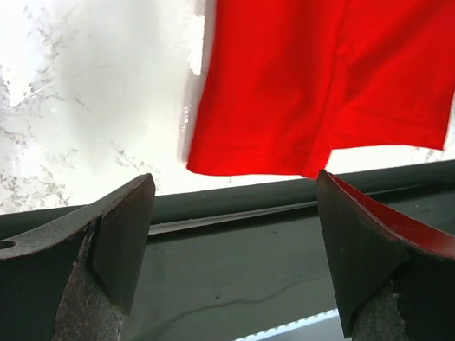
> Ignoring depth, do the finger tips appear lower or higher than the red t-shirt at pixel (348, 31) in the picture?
lower
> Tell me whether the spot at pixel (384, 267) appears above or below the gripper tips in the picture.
below
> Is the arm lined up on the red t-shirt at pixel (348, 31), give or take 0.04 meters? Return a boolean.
false
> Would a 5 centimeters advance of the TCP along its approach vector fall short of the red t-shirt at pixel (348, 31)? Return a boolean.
true
